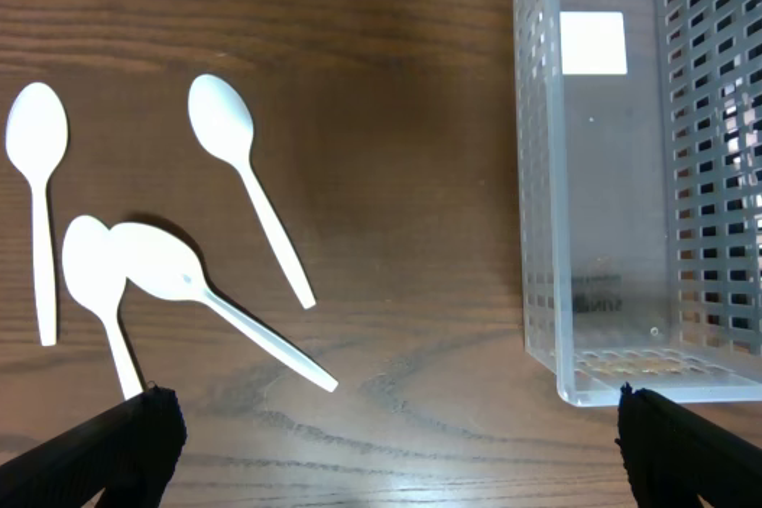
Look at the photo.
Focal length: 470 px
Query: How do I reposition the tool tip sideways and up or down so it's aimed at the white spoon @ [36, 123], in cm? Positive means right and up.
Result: (-23.0, +1.2)
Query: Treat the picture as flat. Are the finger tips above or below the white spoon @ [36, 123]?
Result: below
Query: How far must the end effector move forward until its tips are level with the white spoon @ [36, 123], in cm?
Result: 23.2
